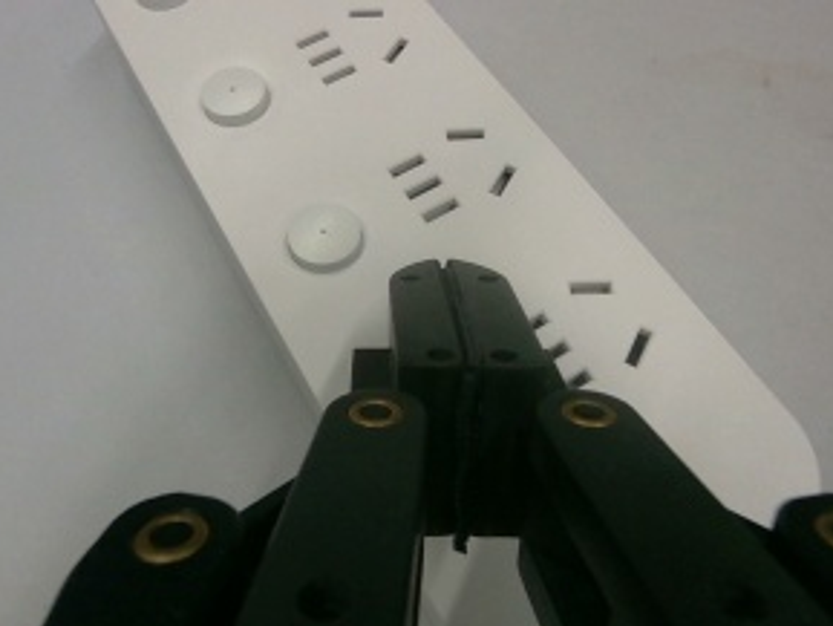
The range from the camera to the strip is 12.7 cm.
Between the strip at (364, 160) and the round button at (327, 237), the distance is 2.0 cm.
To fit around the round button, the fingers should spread 1.4 cm.
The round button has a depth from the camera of 11.9 cm.
